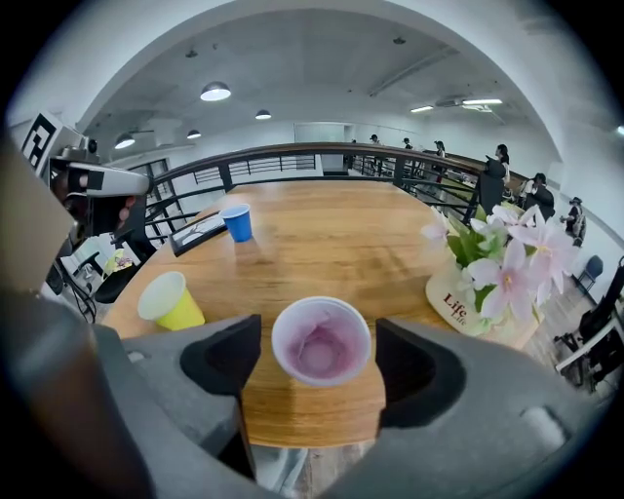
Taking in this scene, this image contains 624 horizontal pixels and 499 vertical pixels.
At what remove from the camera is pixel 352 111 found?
4170 millimetres

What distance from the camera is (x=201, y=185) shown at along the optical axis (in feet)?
15.92

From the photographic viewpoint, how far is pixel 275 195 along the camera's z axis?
2.109ft

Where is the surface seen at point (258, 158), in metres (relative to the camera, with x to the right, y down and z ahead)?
(-0.374, -0.586, 0.878)

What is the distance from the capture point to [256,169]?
17.446 feet

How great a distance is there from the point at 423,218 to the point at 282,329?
565 mm

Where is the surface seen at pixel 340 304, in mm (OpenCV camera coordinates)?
(19, 43, 103)

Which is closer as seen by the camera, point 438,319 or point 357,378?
point 357,378

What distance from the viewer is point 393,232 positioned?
372 millimetres

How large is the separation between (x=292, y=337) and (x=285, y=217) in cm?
39.0

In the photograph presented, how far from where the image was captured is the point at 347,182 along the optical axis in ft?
2.71

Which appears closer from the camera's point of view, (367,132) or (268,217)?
(268,217)

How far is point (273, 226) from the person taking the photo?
40.5 cm

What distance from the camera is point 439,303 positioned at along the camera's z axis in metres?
0.18

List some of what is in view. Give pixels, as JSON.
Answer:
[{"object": "pink cup", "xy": [321, 341]}]

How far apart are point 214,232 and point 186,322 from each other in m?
0.31

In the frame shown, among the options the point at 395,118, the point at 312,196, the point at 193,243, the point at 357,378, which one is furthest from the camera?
the point at 395,118

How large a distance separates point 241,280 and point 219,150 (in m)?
6.54
